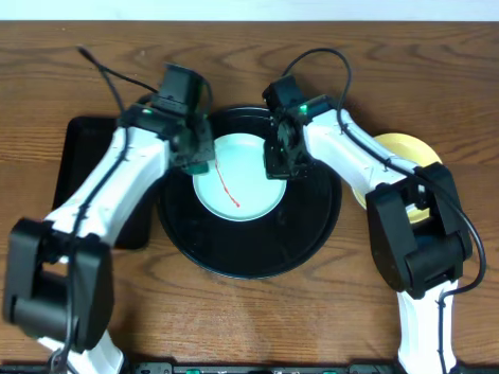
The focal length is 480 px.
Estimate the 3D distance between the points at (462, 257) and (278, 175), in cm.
37.4
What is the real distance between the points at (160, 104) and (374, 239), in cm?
33.2
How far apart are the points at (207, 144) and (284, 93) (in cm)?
14.6
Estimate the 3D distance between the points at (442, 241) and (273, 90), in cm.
35.7
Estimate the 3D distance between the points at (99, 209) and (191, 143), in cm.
27.4
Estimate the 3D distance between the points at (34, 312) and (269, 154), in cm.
50.6
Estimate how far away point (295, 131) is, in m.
0.693
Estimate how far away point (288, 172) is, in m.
0.855
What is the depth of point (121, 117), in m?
0.623
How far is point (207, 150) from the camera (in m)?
0.779
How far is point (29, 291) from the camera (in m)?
0.462
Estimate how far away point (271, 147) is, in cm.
86.5
